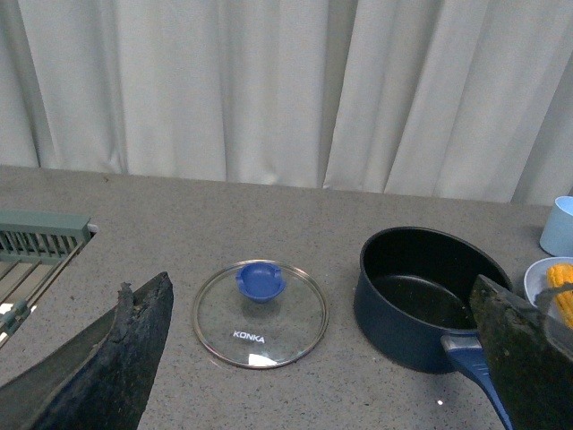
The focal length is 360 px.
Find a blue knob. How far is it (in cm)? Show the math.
Position in the image: (260, 279)
Opposite edges: (239, 289), (281, 274)
Span in pixels = sqrt((281 - 239)**2 + (289 - 274)**2) = 45 px
Actual span ~ 5.3 cm
Distance = focal length * actual span / span in pixels = 360 * 5.3 / 45 = 42.4 cm
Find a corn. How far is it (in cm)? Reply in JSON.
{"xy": [560, 273], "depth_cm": 48.4}
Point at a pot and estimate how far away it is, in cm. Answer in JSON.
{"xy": [418, 272], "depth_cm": 50.6}
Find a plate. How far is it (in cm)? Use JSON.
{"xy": [535, 275], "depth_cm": 51.4}
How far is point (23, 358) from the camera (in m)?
0.380
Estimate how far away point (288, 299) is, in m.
0.470
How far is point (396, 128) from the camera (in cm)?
66.6
